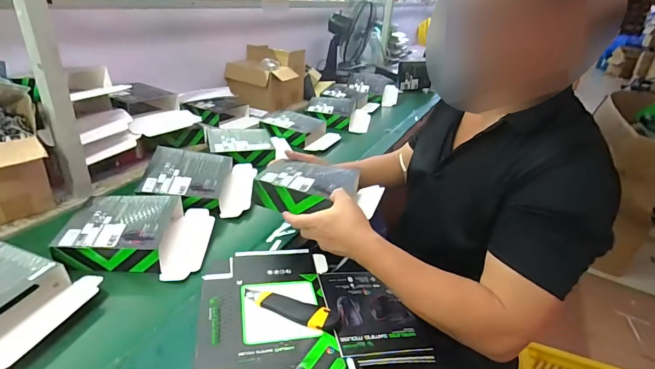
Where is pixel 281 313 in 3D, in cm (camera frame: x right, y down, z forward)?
(-7.5, 21.2, 61.7)

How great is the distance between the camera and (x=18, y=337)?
21.44 inches

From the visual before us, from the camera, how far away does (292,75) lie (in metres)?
1.61

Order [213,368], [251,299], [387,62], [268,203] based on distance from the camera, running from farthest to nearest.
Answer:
[387,62] → [268,203] → [251,299] → [213,368]

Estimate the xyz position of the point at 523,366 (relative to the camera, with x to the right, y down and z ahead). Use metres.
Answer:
(0.524, 0.485, 1.001)

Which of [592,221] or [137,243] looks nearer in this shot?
[592,221]

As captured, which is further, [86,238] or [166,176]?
[166,176]

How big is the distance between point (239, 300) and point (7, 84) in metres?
0.68

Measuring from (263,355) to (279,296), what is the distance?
0.376 ft

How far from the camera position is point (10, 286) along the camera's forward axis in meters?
0.57

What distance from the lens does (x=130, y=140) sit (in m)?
0.99

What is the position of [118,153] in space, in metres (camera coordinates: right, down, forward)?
(-0.532, -0.080, 0.955)

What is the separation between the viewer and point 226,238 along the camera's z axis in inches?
32.35

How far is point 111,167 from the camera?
3.232 ft

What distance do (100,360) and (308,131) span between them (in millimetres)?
961

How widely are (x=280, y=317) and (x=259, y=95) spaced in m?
1.12

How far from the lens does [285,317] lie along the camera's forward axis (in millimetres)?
608

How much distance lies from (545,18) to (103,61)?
2044 mm

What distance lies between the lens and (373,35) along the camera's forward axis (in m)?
2.51

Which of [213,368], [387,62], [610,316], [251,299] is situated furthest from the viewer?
[387,62]

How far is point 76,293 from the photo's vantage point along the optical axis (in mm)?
624

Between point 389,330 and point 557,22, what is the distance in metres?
0.53
